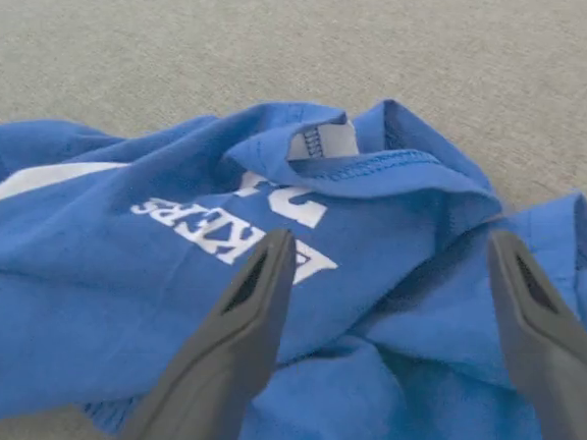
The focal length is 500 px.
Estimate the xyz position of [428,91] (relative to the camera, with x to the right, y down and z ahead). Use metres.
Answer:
(0.070, -0.067, 0.252)

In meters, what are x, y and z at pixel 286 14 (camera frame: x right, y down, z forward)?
(-0.005, -0.133, 0.324)

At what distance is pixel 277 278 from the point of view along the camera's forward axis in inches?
3.81

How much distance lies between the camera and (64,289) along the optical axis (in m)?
0.172

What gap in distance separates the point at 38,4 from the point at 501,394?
16.43 inches

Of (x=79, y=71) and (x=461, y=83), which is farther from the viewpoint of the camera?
(x=79, y=71)

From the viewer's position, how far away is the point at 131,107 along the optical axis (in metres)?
0.291

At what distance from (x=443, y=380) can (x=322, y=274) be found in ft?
0.180

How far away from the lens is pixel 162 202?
0.584 ft

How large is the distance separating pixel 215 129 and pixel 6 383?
10.2cm

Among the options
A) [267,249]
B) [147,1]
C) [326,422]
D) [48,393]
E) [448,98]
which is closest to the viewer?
[267,249]

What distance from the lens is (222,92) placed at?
11.08 inches

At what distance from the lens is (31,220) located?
6.99 inches

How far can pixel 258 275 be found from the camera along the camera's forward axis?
10.0cm

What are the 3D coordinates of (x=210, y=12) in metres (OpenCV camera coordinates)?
(-0.055, -0.138, 0.341)

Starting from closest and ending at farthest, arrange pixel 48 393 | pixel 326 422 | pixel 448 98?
pixel 326 422, pixel 48 393, pixel 448 98

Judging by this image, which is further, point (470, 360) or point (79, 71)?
point (79, 71)

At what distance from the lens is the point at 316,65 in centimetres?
28.2

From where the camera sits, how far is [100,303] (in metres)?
0.169

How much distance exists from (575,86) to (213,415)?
24.3 centimetres

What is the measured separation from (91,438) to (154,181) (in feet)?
0.314

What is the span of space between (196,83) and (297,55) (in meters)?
0.059

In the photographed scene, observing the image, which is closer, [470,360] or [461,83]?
[470,360]
